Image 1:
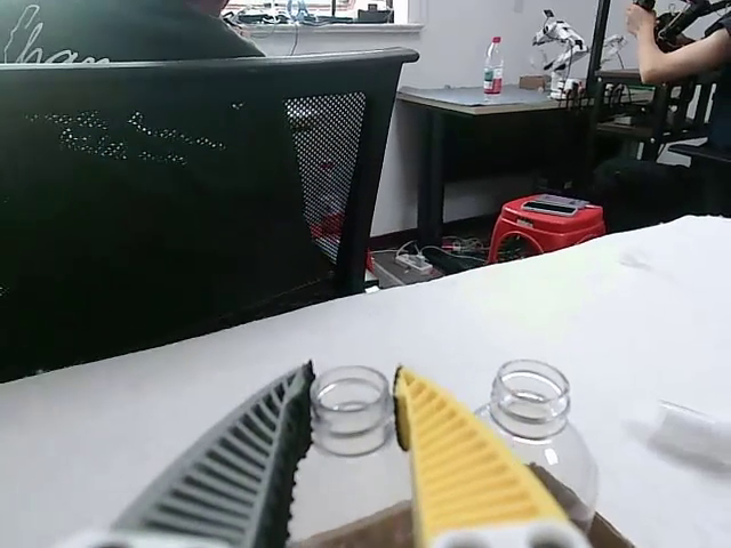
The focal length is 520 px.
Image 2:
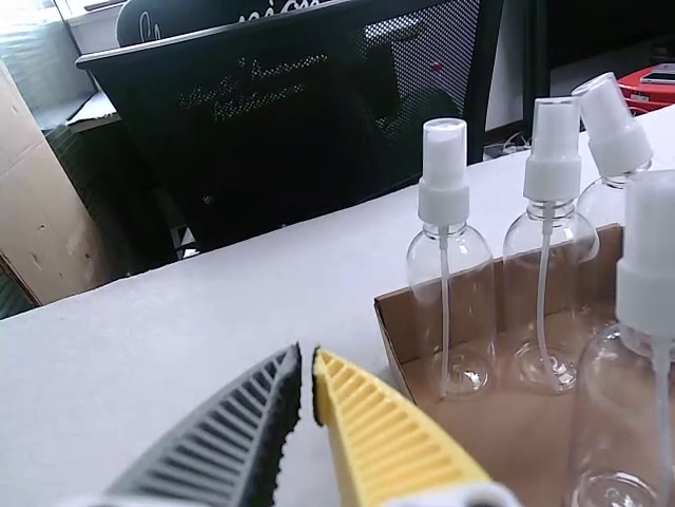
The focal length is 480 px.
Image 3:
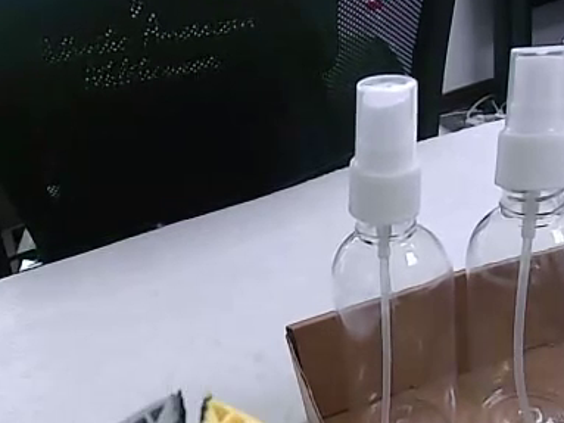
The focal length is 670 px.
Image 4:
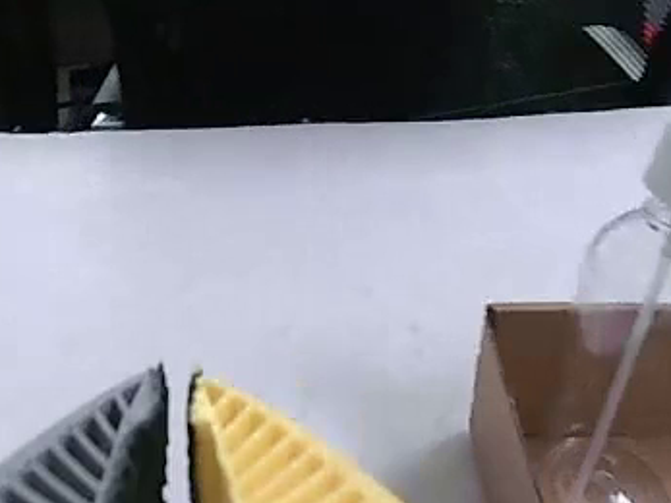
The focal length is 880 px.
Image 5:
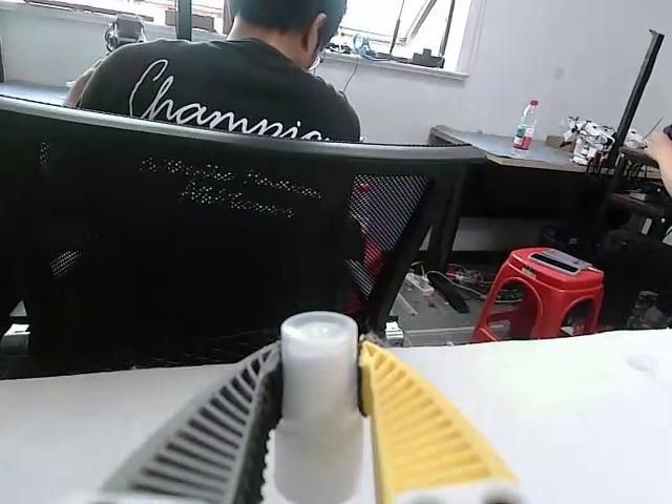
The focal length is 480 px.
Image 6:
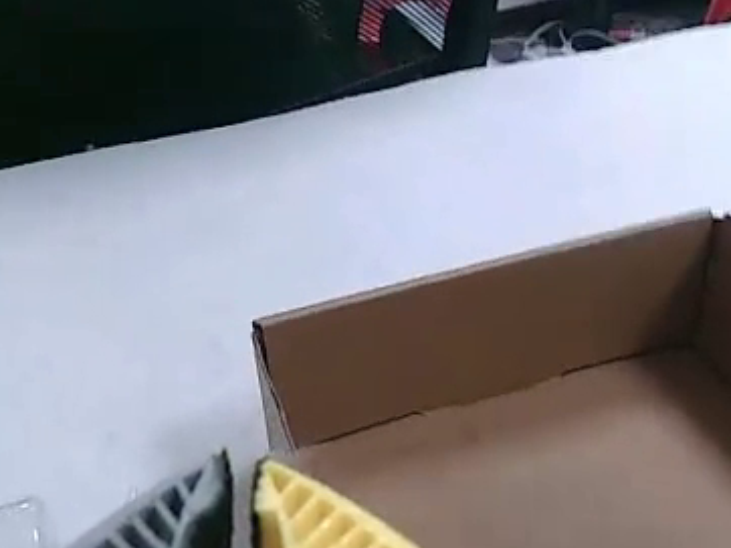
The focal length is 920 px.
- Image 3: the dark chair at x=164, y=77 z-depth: 0.64 m
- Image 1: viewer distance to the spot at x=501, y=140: 2.03 m
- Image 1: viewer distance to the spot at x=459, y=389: 0.33 m
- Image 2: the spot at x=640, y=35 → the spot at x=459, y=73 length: 1.38 m
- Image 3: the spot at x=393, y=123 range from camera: 0.21 m
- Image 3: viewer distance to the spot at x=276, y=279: 0.43 m
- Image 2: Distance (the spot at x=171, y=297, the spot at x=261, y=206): 0.24 m
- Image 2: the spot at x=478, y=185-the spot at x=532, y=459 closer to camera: The spot at x=532, y=459
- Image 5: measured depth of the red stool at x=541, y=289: 1.36 m
